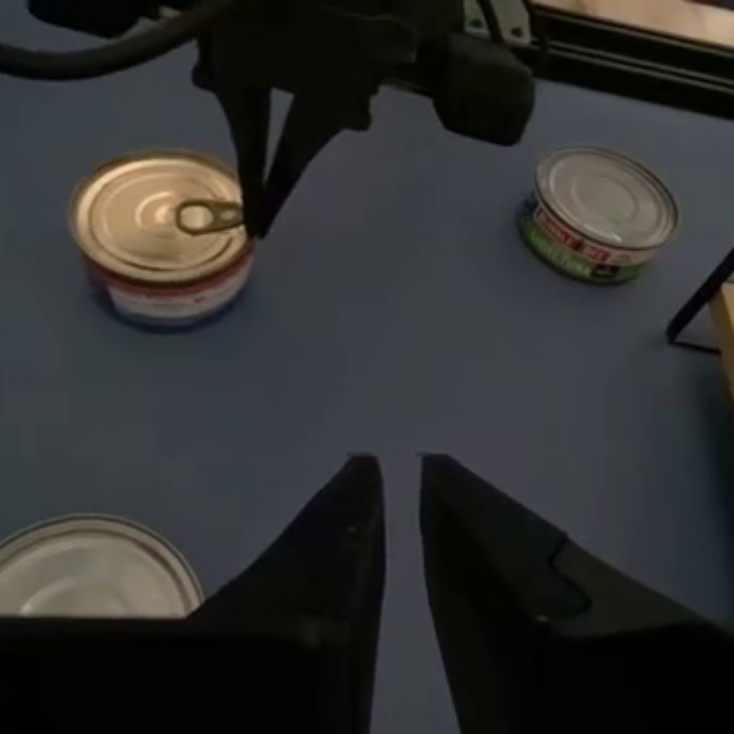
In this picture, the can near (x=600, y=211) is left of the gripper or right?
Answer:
right
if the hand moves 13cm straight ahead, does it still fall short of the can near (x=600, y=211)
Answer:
Yes.
